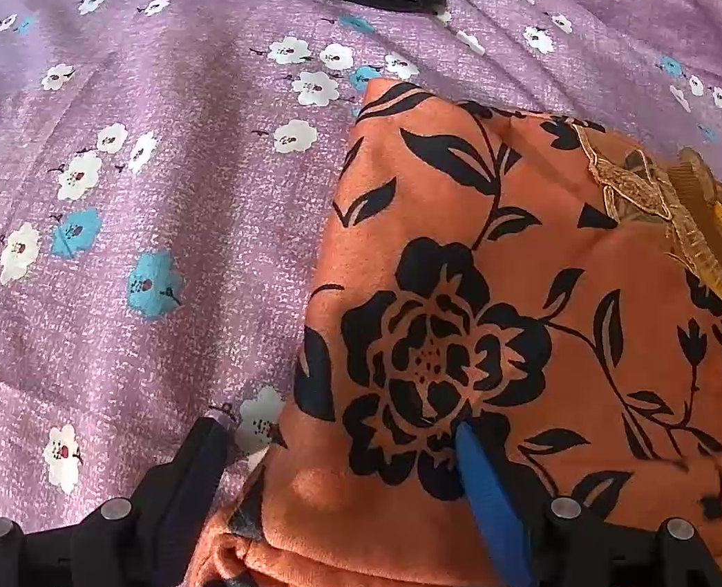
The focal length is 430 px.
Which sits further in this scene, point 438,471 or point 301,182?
point 301,182

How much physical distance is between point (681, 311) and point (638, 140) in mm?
120

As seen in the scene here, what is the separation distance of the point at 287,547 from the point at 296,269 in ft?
0.29

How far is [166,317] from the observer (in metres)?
0.12

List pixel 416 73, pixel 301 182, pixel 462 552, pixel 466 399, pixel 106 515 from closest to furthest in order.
pixel 106 515
pixel 462 552
pixel 466 399
pixel 301 182
pixel 416 73

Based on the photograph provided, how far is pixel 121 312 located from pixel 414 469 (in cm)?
10.1

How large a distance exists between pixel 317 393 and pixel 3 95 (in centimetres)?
26.3

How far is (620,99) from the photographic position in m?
0.22

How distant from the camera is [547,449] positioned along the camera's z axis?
11.8 cm

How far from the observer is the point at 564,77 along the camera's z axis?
8.73 inches

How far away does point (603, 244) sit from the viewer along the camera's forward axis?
154 millimetres

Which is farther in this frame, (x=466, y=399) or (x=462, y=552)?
(x=466, y=399)

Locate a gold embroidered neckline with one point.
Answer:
(719,241)

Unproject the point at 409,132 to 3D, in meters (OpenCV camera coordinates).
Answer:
(0.018, -0.059, 0.147)

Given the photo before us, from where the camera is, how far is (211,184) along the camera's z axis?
0.492 ft

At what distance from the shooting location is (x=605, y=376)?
131 millimetres

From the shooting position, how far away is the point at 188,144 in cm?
15.0

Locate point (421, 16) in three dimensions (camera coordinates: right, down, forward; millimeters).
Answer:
(39, -169, 218)

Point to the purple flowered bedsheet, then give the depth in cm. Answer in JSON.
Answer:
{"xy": [97, 200], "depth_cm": 14.6}
